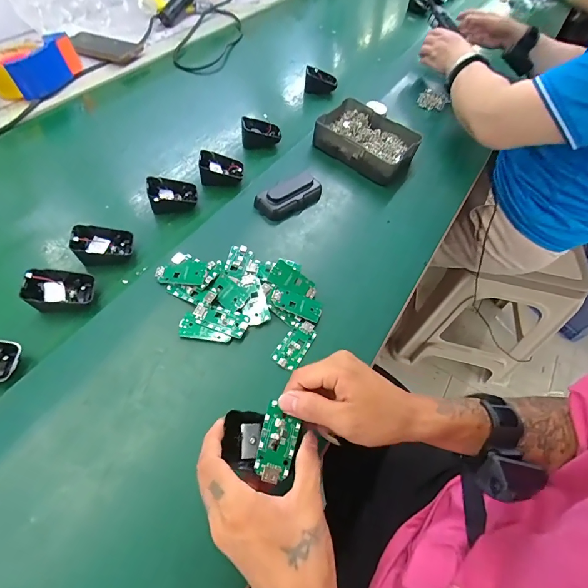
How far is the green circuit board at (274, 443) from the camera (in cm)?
29.8
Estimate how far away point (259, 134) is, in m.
0.601
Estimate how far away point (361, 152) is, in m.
0.598
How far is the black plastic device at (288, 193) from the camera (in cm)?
53.8
